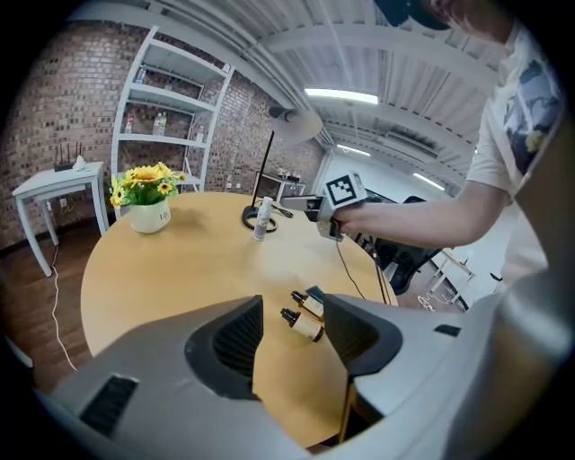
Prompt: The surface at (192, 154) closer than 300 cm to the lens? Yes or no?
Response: yes

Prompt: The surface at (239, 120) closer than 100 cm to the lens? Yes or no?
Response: no

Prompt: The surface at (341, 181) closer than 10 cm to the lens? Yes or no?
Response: no

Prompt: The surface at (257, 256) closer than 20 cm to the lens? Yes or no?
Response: no

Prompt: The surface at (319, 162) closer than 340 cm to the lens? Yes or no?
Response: no

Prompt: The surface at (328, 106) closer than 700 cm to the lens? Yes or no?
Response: yes

